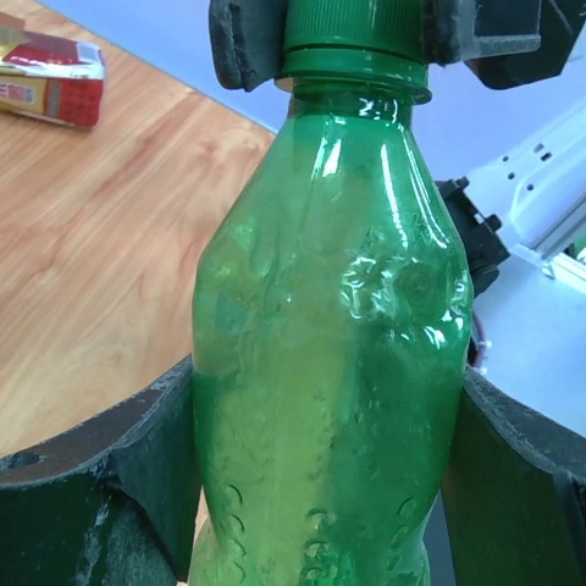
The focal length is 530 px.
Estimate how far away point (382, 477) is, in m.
0.100
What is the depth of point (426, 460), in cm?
10.5
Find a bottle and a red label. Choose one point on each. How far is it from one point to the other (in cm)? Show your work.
Bottle: pixel (331, 366), depth ≈ 9.4 cm
Red label: pixel (5, 70), depth ≈ 43.2 cm
Difference in the image plane ≈ 33.5 cm
Depth difference = 43.2 − 9.4 = 33.8 cm
Straight-line distance = √(difference in the image plane² + depth difference²) = √(33.5² + 33.8²) = 47.6 cm
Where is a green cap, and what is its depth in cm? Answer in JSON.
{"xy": [349, 27], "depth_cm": 9.2}
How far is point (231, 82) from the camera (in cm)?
9.2
